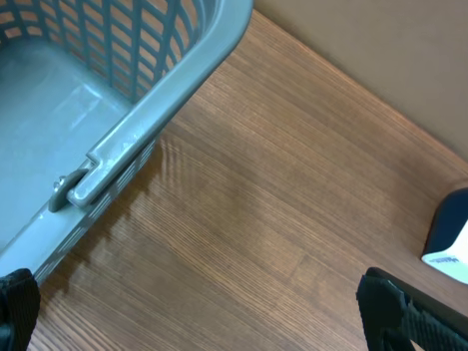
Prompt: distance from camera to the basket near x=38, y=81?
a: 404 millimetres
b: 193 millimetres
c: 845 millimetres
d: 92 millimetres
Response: a

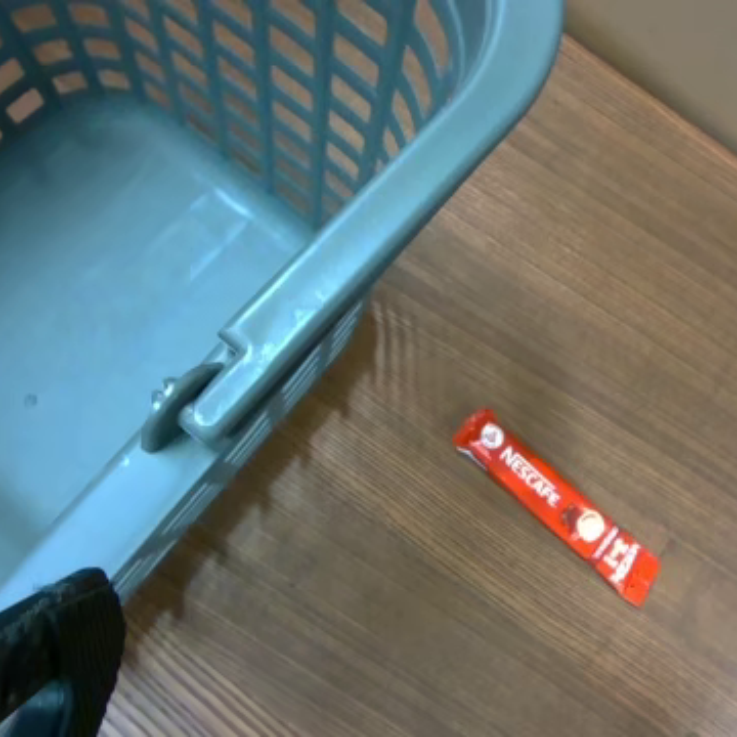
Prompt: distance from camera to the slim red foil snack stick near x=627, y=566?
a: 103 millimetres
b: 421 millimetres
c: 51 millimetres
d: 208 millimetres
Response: b

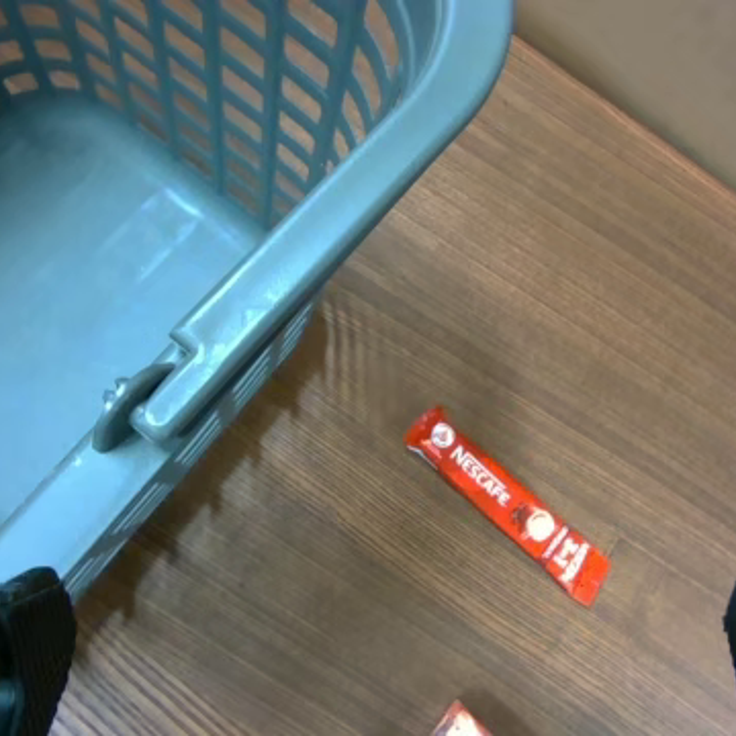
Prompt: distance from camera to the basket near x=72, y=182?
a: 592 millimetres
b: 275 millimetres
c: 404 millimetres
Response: c

